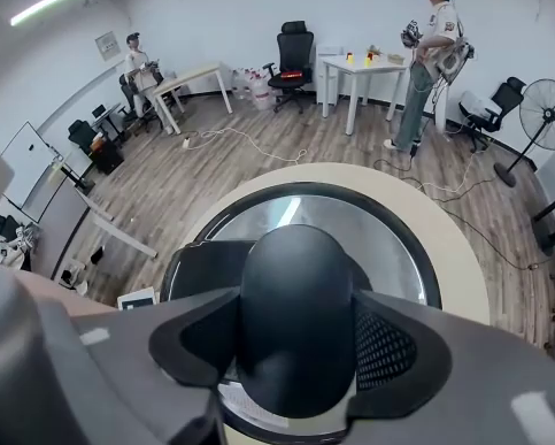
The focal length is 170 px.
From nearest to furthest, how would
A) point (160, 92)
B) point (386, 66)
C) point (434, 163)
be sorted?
point (386, 66) → point (434, 163) → point (160, 92)

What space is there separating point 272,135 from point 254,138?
24.1 cm

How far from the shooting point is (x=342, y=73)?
1.923 metres

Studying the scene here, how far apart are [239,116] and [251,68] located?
40.73 inches

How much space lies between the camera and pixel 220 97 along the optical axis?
3.070 meters

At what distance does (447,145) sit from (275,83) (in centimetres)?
246.9

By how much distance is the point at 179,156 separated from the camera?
2.182 m

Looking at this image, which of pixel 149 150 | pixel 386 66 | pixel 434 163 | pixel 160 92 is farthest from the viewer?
pixel 149 150

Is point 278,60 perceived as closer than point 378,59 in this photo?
No

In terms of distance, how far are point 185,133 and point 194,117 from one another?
0.531 meters

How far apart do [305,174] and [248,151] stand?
5.076 ft

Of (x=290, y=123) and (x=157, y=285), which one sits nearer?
(x=157, y=285)

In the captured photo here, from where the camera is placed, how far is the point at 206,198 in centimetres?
171.0

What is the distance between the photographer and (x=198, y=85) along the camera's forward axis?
124.45 inches

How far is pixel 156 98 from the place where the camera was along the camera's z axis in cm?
215.0

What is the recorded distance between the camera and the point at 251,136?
6.915 ft

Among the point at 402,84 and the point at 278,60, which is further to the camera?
the point at 278,60

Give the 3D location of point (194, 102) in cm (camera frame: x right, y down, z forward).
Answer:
(-188.5, -256.5, 317.0)

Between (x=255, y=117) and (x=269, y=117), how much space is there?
0.740 feet

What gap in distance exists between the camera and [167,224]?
1.639 m

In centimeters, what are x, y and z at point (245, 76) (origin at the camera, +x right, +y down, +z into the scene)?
(-61.0, -244.5, 237.1)

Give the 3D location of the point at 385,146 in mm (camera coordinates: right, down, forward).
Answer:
(1227, -865, 1643)

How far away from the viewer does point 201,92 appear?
3.305 m
